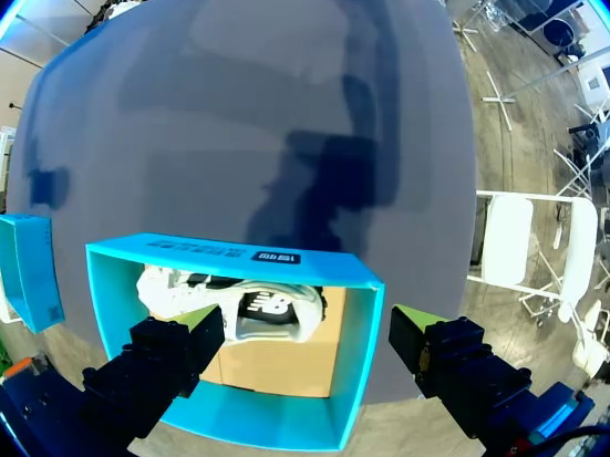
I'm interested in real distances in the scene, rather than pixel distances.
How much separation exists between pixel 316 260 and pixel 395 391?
36.5 cm

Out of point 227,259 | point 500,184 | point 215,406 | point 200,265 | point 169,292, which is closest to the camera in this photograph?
point 200,265

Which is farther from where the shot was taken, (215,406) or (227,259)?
(215,406)

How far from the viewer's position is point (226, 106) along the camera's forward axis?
331 millimetres

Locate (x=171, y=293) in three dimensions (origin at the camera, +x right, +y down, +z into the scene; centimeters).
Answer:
(-18.4, 9.1, 27.6)

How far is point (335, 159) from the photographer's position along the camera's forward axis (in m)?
0.34

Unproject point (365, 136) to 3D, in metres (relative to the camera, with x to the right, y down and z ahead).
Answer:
(0.095, -0.143, 0.337)

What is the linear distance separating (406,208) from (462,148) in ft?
0.55

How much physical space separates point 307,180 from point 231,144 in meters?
0.13

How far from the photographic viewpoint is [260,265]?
24.3cm

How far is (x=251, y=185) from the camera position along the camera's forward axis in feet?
1.12

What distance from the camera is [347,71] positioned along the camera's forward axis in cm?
32.6

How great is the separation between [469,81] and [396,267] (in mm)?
1543

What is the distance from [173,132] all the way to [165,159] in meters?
0.05

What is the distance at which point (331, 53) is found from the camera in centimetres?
32.3

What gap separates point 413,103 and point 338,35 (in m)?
0.19

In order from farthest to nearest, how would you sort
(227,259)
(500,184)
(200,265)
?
(500,184) → (227,259) → (200,265)

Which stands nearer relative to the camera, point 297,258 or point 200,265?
point 200,265

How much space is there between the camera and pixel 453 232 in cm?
35.1

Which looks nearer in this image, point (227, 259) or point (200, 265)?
point (200, 265)

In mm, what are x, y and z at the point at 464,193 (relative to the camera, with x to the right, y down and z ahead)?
(284, -61, 345)

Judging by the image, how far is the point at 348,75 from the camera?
32.7 cm

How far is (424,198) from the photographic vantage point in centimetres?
34.5
